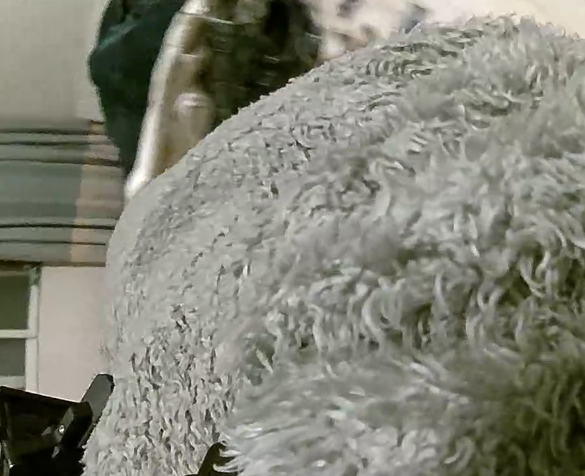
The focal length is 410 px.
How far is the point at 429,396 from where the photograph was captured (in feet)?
0.205

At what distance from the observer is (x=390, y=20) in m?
0.308

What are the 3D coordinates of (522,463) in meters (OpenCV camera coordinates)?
(0.035, 0.034, 0.047)

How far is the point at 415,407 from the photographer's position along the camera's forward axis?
62 mm

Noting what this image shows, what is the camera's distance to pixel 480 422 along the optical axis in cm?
5.4

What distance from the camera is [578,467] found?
4.3cm

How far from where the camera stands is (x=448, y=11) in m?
0.249

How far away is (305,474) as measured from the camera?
65mm

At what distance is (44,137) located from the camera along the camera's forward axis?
8.071 ft

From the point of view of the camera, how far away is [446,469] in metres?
0.052

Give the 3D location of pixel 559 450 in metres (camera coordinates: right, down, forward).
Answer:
(0.041, 0.032, 0.046)
